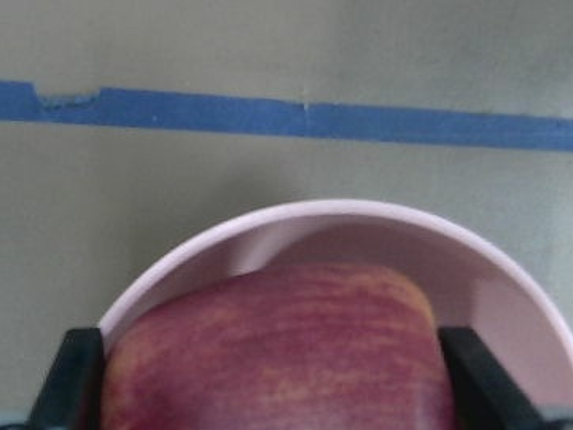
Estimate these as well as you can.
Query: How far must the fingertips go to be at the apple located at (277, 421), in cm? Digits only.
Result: 3.8
